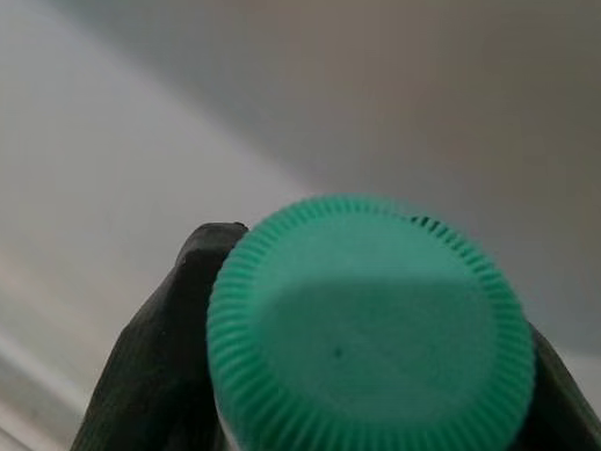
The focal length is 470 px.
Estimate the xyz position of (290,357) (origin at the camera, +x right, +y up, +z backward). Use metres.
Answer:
(-0.001, -0.016, -0.058)

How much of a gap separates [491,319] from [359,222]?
0.84 inches

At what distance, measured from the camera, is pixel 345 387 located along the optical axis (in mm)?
59

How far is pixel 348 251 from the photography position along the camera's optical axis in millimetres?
63

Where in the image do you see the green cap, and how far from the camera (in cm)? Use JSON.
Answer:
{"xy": [369, 340], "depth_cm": 5.9}

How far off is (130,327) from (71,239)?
155mm

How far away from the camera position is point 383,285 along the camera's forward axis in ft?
0.200

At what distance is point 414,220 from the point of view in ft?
0.224

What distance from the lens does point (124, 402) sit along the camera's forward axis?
56 mm

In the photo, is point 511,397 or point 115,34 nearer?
point 511,397

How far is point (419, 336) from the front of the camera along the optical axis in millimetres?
60

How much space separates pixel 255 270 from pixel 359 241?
0.015 metres

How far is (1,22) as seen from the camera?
0.513 feet

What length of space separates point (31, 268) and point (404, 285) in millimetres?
209

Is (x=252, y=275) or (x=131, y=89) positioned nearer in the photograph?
(x=252, y=275)

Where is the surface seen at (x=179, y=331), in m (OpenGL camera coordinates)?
(-0.016, -0.014, -0.062)

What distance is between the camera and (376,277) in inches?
2.42
